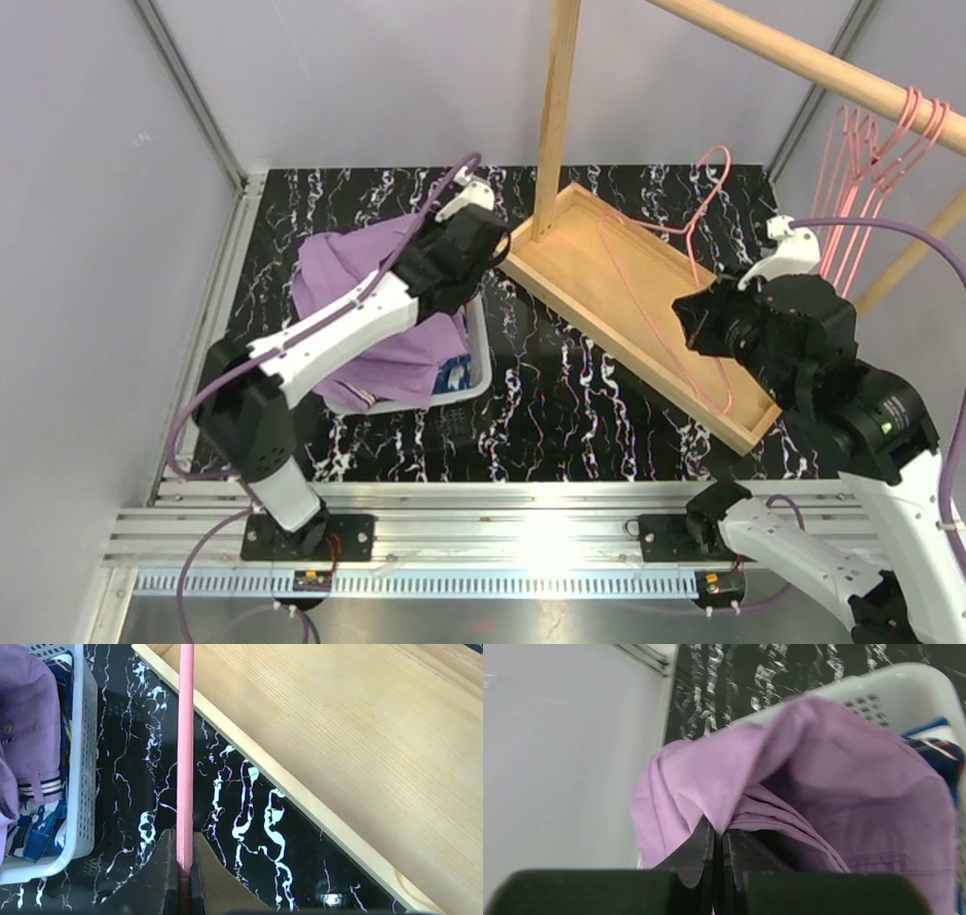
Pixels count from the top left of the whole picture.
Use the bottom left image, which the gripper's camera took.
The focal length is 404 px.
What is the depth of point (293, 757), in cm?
49.2
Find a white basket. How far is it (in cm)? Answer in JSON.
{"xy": [86, 723], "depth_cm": 53.3}
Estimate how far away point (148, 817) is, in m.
0.547
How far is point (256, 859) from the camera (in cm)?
48.2
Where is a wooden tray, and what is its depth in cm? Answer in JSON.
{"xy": [339, 714], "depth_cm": 48.7}
